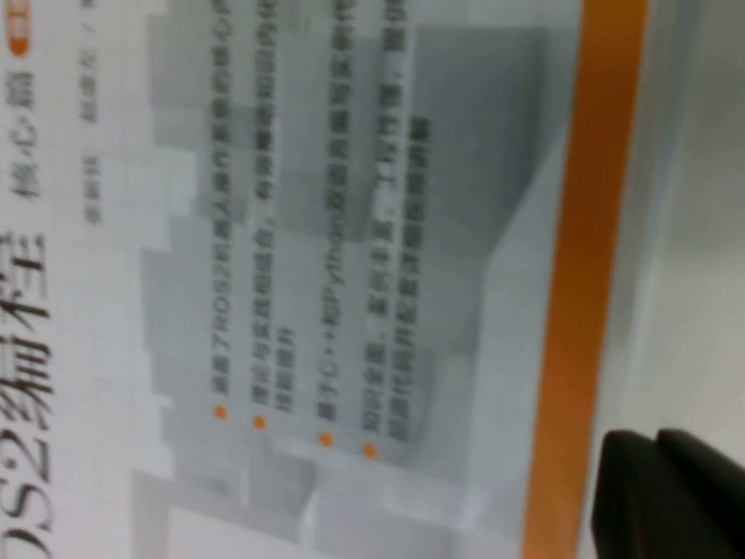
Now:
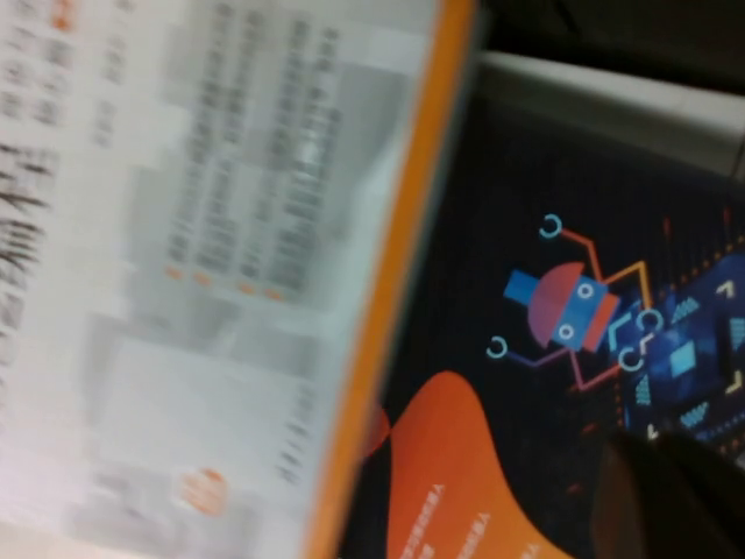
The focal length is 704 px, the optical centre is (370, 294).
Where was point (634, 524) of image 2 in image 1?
on the gripper
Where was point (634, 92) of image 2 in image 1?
out of view
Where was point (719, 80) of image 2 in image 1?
out of view
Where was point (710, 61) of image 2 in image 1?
out of view
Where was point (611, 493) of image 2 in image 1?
on the gripper
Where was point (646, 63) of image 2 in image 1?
out of view
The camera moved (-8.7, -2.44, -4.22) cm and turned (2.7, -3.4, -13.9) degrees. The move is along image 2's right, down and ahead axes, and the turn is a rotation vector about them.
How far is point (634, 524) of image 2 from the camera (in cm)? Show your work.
Same point in image 1: it moves with the camera, so can't triangulate
Estimated depth ≈ 9.4 cm
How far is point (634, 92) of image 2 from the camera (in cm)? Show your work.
Same point in image 1: out of view, so can't triangulate
Estimated depth ≈ 20.7 cm
